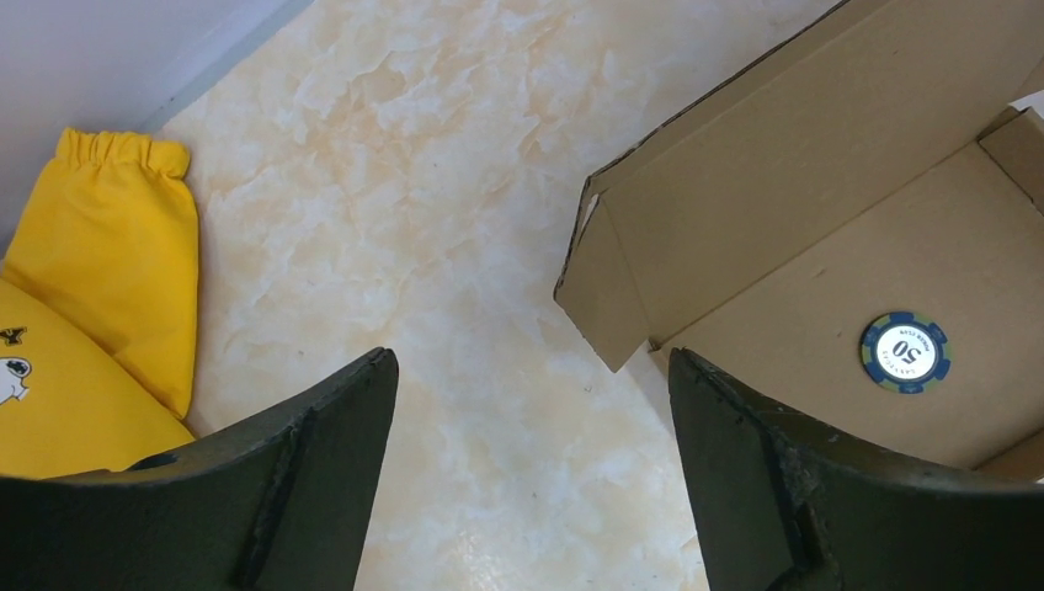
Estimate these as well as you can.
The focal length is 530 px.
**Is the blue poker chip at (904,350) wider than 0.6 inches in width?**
Yep

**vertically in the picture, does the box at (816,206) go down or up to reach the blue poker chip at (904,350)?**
Down

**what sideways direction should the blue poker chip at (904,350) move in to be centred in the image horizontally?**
Left

